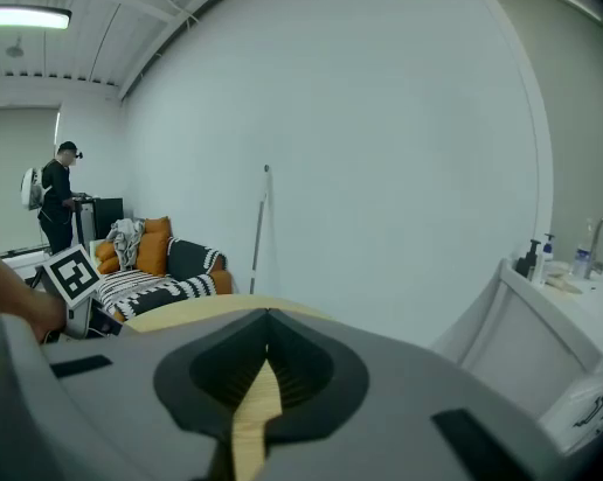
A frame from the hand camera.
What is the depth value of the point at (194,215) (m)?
about 1.074 m
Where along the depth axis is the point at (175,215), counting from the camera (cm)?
about 119.1 cm
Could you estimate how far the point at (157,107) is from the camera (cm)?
about 109.8 cm
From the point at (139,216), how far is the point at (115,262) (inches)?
about 34.6 in
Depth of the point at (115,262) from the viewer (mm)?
about 1001 mm
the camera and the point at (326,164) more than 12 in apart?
yes
